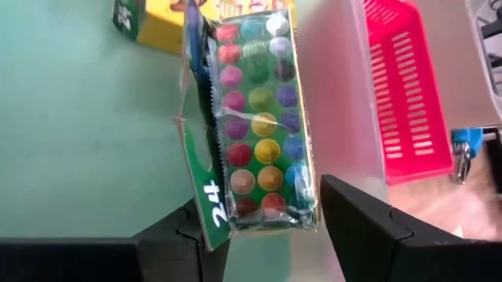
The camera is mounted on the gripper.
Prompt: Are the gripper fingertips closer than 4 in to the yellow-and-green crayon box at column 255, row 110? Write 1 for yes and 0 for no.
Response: 1

